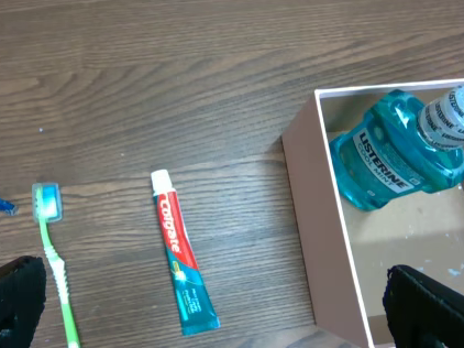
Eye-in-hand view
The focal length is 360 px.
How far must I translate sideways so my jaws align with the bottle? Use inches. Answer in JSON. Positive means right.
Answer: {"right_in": 5}
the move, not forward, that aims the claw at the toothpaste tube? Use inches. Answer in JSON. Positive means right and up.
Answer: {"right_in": -1, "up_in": -7}
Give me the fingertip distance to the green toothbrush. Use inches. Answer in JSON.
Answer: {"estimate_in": 11}
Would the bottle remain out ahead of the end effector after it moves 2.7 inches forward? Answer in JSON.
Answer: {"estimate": true}
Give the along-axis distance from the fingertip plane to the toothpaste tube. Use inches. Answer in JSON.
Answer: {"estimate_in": 6}
